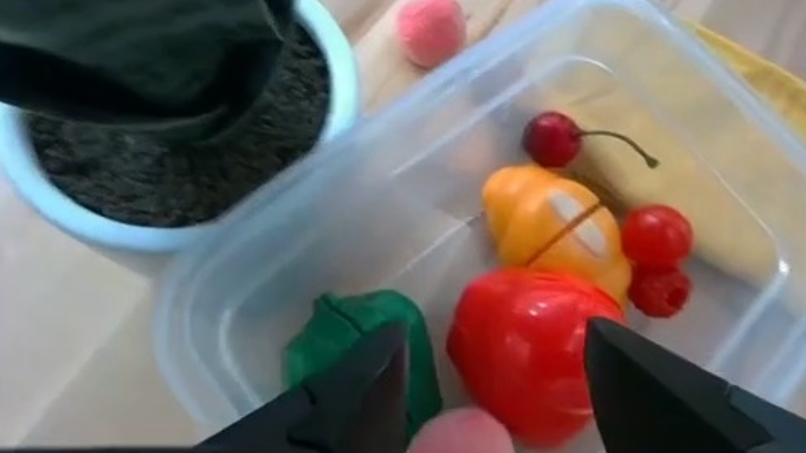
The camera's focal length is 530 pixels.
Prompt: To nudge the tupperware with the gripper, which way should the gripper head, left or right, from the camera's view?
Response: Left

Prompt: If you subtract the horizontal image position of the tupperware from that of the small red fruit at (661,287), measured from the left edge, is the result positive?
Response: Yes

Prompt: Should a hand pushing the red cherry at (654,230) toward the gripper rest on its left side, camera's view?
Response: No

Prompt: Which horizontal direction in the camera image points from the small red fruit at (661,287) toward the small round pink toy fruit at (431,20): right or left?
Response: Left

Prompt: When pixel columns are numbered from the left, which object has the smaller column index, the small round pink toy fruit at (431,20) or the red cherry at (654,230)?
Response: The small round pink toy fruit

